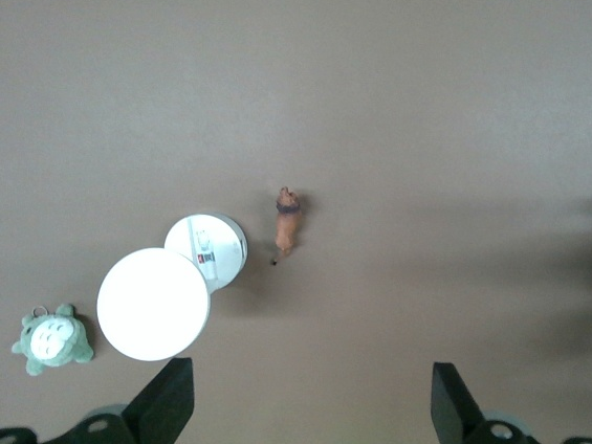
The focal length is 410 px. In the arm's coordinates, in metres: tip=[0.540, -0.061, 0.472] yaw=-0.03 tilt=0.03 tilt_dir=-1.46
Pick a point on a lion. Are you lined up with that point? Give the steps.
Lion: at (285, 219)
Spot straight below the gripper: (331, 235)
Error right in the picture ≈ -0.062 m
Error up in the picture ≈ 0.033 m
Picture right, in the arm's axes = (cos(yaw), sin(yaw)) = (cos(-0.03), sin(-0.03)) = (1.000, -0.030)
Picture up, in the arm's axes = (-sin(yaw), cos(yaw)) = (0.030, 1.000)
Move = error right · picture right + error up · picture up = -0.062 · (1.000, -0.030) + 0.033 · (0.030, 1.000) = (-0.061, 0.035) m
Target = tip + move = (0.540, -0.061) + (-0.061, 0.035) = (0.479, -0.026) m
Distance to move = √((-0.061)² + 0.035²) = 0.070 m
Lined up (within 0.02 m)? 0.070 ≥ 0.02, so no
